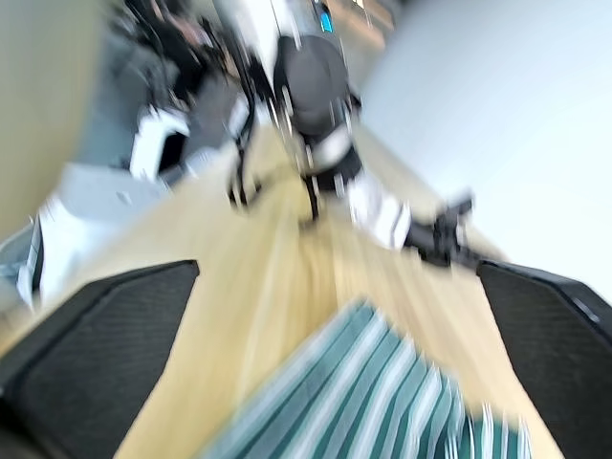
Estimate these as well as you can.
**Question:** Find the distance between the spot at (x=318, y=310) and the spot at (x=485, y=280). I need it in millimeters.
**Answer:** 237 mm.

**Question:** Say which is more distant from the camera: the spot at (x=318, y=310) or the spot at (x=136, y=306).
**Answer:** The spot at (x=318, y=310).

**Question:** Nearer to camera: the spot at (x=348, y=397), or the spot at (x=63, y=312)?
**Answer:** The spot at (x=63, y=312).

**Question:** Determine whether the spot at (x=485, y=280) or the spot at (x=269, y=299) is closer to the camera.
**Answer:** The spot at (x=485, y=280).

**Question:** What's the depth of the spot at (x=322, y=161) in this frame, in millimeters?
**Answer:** 309 mm.

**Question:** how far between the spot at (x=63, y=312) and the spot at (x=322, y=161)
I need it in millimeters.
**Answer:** 280 mm.

